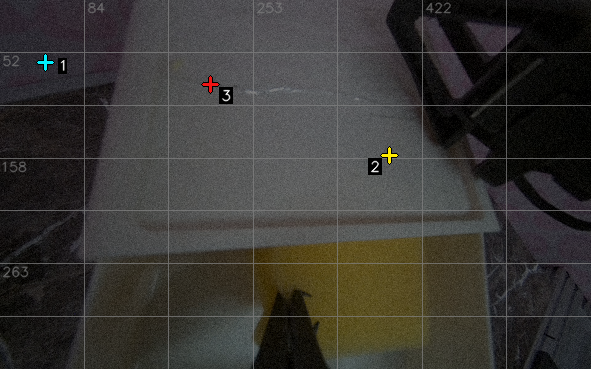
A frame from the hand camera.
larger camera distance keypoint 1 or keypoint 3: keypoint 1
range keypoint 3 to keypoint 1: 35.5 centimeters
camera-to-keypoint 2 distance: 10.9 centimeters
